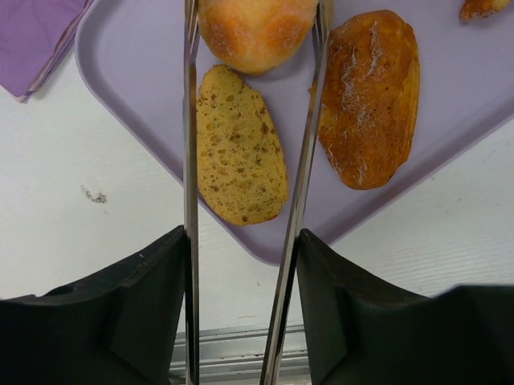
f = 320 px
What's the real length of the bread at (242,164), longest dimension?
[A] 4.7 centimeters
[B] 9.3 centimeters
B

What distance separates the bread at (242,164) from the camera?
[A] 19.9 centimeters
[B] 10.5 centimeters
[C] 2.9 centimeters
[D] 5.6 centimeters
A

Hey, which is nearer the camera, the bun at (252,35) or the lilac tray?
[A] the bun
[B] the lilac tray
A

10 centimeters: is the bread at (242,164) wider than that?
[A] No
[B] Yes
A

